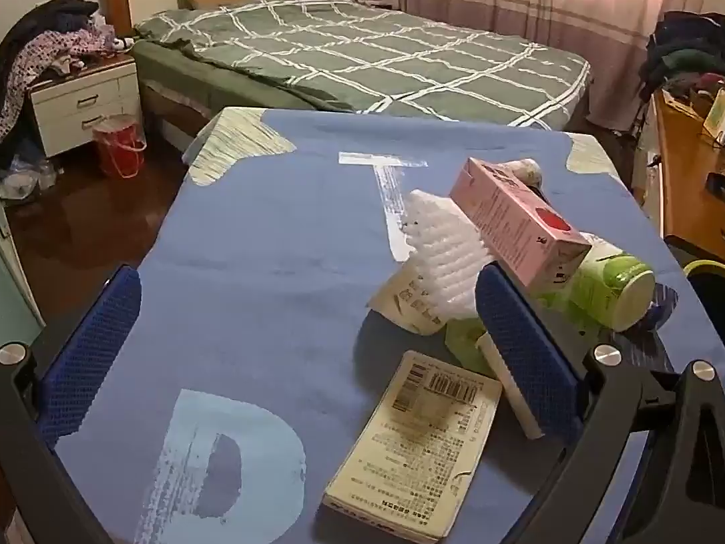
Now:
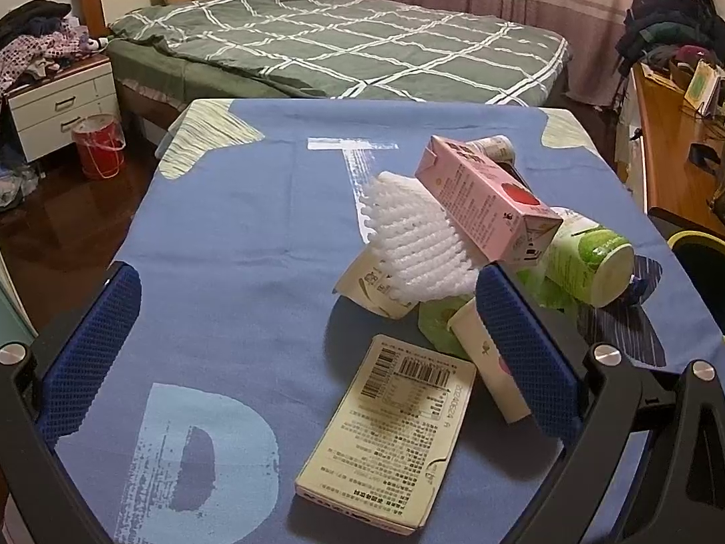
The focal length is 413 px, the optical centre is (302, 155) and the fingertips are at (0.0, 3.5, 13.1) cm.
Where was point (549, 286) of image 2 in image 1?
[572, 308]
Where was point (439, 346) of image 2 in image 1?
[466, 363]
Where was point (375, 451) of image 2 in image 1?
[403, 463]
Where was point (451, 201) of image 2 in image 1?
[486, 223]
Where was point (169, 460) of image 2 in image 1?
[195, 466]
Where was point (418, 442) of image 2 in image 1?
[445, 455]
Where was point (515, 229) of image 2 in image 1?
[547, 253]
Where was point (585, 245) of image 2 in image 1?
[610, 271]
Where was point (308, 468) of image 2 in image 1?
[338, 478]
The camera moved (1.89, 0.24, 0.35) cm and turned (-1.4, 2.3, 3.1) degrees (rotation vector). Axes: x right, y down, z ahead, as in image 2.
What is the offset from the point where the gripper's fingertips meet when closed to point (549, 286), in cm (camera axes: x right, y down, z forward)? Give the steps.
Match in image 1: (572, 308)
Lens distortion: too large to triangulate
Estimated depth ~ 27.4 cm
Right of the camera ~ 19.7 cm
Down from the camera ~ 10.5 cm
Offset = (right, down, depth) - fingertips = (19.7, 10.5, 27.4) - (0.0, 3.5, 13.1) = (19.7, 7.0, 14.3) cm
Is that point where the fingertips would close? no
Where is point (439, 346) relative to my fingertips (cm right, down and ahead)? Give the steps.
Match in image 1: (466, 363)
Lens distortion: too large to triangulate
Estimated depth ~ 27.2 cm
Right of the camera ~ 10.3 cm
Down from the camera ~ 14.3 cm
Offset = (right, down, depth) - fingertips = (10.3, 14.3, 27.2) - (0.0, 3.5, 13.1) = (10.3, 10.8, 14.1) cm
Is that point where the fingertips would close? no
